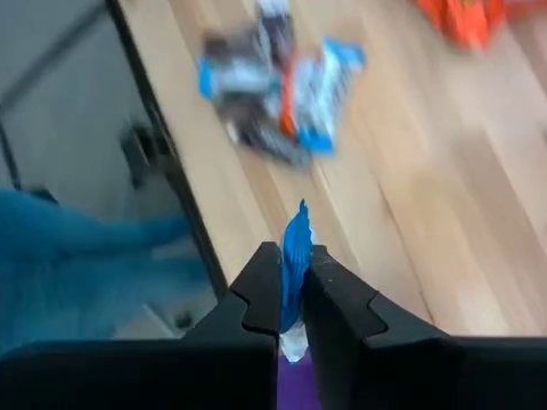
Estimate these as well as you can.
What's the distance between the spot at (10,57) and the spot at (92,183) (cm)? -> 94.1
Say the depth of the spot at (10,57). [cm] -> 193.2
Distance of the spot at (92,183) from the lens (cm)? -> 167.4
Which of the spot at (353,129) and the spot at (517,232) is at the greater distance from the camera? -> spot at (353,129)
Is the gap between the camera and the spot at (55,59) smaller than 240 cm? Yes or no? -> Yes.
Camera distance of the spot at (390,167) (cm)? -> 31.4
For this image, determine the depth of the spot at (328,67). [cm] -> 31.4
